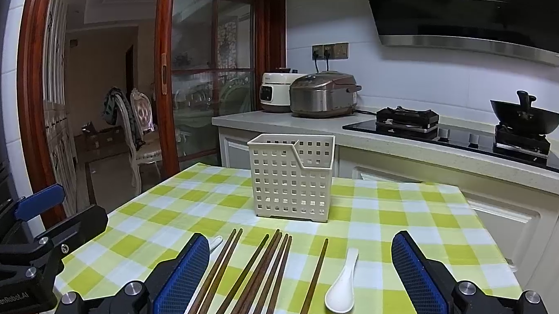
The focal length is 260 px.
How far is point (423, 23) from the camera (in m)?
0.897
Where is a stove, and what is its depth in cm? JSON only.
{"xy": [398, 122], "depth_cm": 90.5}
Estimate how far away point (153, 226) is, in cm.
44.2
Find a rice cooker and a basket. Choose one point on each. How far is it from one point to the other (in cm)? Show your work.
Rice cooker: pixel (274, 89), depth ~ 132.2 cm
Basket: pixel (291, 167), depth ~ 44.3 cm
Gap across the image ~ 44.4 cm
Depth gap = 132.2 - 44.3 = 87.9 cm
Total distance = sqrt(gap across the image**2 + depth gap**2) = sqrt(44.4**2 + 87.9**2) = 98.5 cm
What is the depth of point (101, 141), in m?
4.302
